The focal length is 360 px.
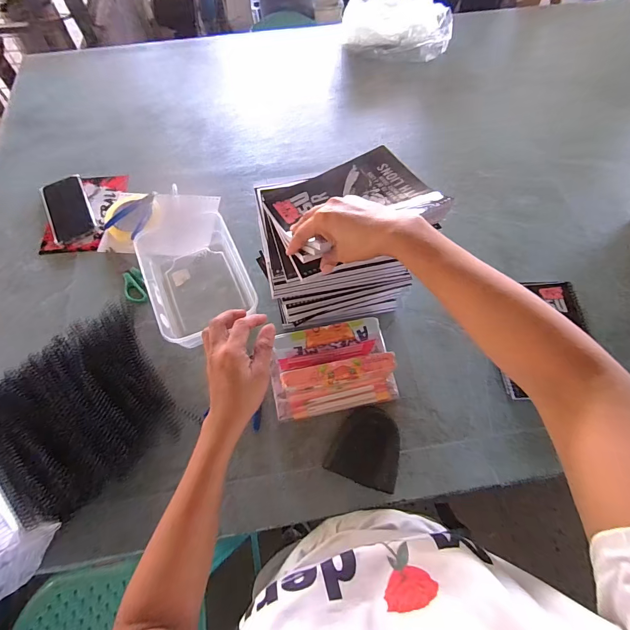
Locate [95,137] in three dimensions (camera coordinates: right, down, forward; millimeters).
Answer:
(-511, -414, 844)

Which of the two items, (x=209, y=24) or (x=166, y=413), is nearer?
(x=166, y=413)

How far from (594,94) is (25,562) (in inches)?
64.56

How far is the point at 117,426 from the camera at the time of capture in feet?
1.77

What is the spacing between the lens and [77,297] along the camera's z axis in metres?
0.66

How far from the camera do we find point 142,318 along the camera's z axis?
643 millimetres

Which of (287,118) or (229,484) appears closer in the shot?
(229,484)

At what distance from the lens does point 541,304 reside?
11.81 inches

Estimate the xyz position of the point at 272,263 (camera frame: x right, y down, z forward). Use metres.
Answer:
(-0.057, -0.069, 0.482)

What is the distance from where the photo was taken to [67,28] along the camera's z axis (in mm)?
1806

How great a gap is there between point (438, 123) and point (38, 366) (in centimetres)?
96.6

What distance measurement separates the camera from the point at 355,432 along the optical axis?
0.54 m

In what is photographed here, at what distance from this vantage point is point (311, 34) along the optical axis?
3.450 ft

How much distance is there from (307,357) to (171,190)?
503 mm

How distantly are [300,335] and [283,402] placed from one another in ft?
0.42

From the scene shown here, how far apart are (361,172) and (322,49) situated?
0.74m

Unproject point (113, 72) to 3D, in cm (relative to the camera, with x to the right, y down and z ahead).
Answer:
(-56.8, -68.6, 102.5)

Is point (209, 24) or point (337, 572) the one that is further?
point (209, 24)

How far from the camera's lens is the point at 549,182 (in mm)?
790

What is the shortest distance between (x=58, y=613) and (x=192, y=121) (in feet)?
3.53

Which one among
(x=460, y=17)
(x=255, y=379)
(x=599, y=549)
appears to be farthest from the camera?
(x=460, y=17)

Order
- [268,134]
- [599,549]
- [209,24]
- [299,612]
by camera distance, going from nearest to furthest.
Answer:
1. [599,549]
2. [299,612]
3. [268,134]
4. [209,24]

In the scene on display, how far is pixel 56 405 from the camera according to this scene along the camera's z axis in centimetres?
51.0
